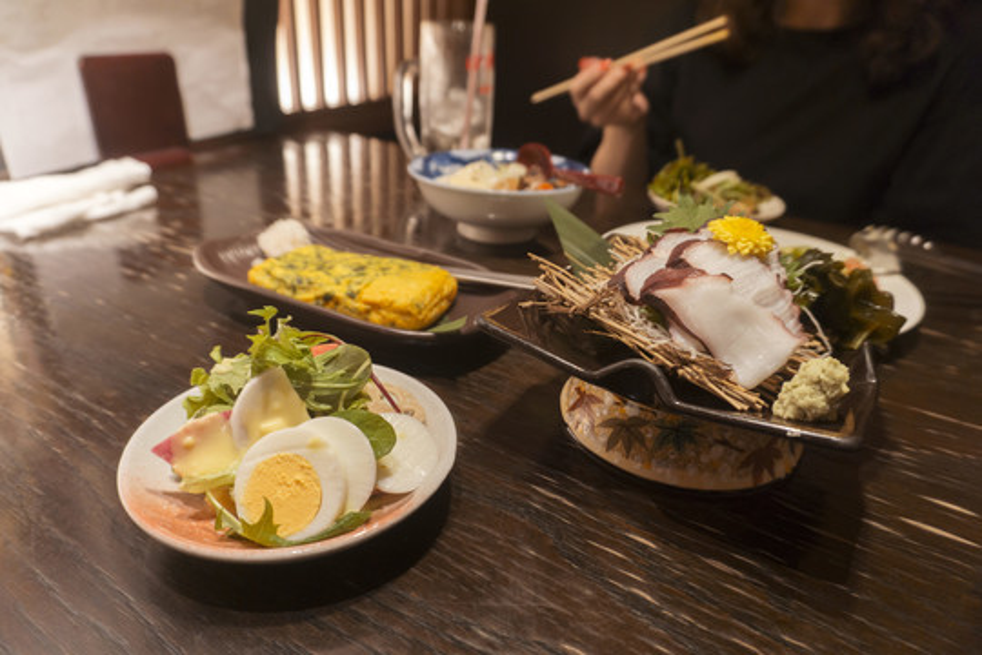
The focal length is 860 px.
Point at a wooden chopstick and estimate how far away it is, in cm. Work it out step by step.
Pixel: (657, 51)
Endpoints: (531, 99), (726, 22)
Size in the image = √((726 - 531)² + (99 - 22)²) = 210 px
Real size ≈ 21.0 cm
Depth = focal length · real size / size in the image = 860 · 21.0 / 210 = 86.0 cm
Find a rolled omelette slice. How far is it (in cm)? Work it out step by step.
Pixel: (360, 284)
Endpoints: (251, 268), (453, 299)
Size in the image = √((453 - 251)² + (299 - 268)²) = 204 px
Real size ≈ 12.2 cm
Depth = focal length · real size / size in the image = 860 · 12.2 / 204 = 51.4 cm
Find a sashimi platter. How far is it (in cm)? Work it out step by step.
Pixel: (702, 344)
Endpoints: (484, 315), (873, 366)
Size in the image = √((873 - 484)² + (366 - 315)²) = 392 px
Real size ≈ 18.1 cm
Depth = focal length · real size / size in the image = 860 · 18.1 / 392 = 39.7 cm
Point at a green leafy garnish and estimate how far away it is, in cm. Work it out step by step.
Pixel: (295, 361)
Endpoints: (191, 375), (370, 364)
Size in the image = √((370 - 191)² + (375 - 364)²) = 179 px
Real size ≈ 7.9 cm
Depth = focal length · real size / size in the image = 860 · 7.9 / 179 = 38.0 cm
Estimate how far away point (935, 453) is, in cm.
44.3
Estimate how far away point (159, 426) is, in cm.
38.6
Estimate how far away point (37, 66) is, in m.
0.943
